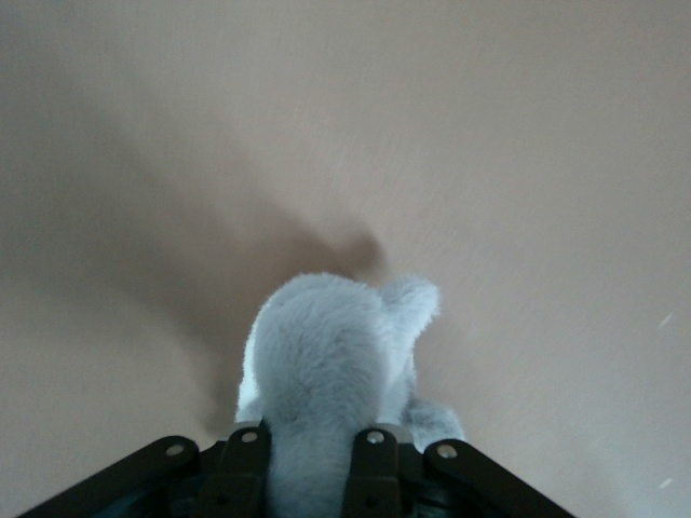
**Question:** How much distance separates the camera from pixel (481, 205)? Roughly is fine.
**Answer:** I'd say 0.19 metres.

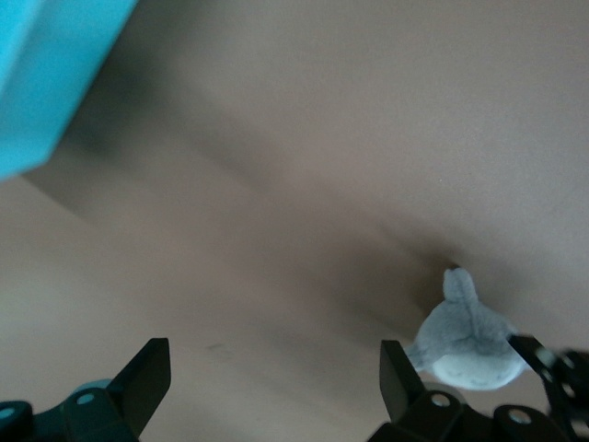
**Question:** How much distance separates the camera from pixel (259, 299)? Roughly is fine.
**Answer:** I'd say 0.37 metres.

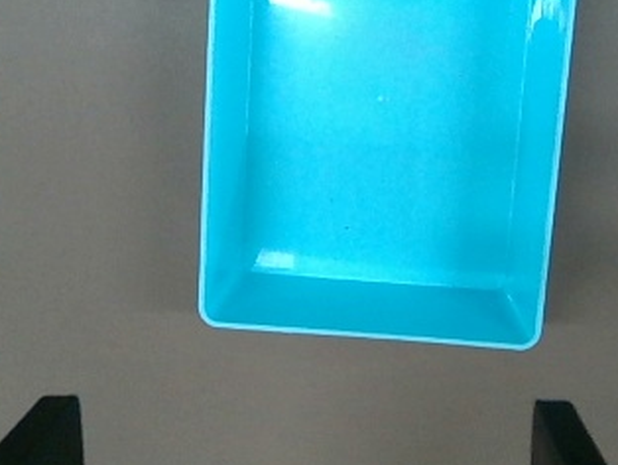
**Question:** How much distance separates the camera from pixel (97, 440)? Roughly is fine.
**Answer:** I'd say 0.70 metres.

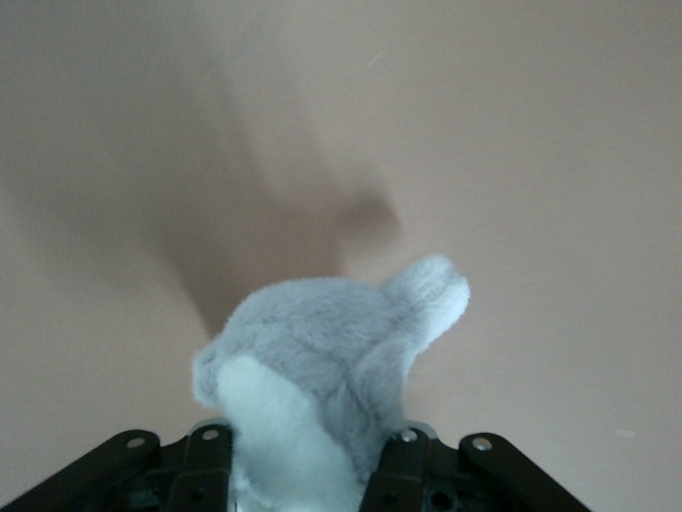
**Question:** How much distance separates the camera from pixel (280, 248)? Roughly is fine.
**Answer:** I'd say 0.19 metres.

